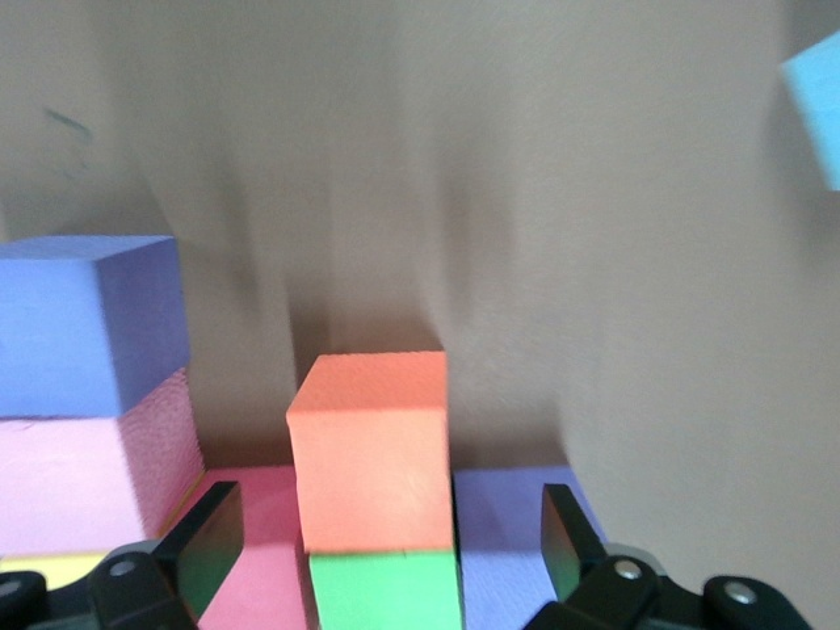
[request] Which way should the end effector shift to line up with the light blue block at 811,72, left or right?
[reply] Right.
[request] How much further along its pointing direction must the tool tip go to reach the level of the light blue block at 811,72? A rough figure will do. Say it as you would aloud.
[reply] Five centimetres.
[request] Up or down from the gripper's aim in the wrist cam: how far to the light blue block at 811,72? A rough figure will do. Say it as you would aloud.
[reply] Sixteen centimetres up.
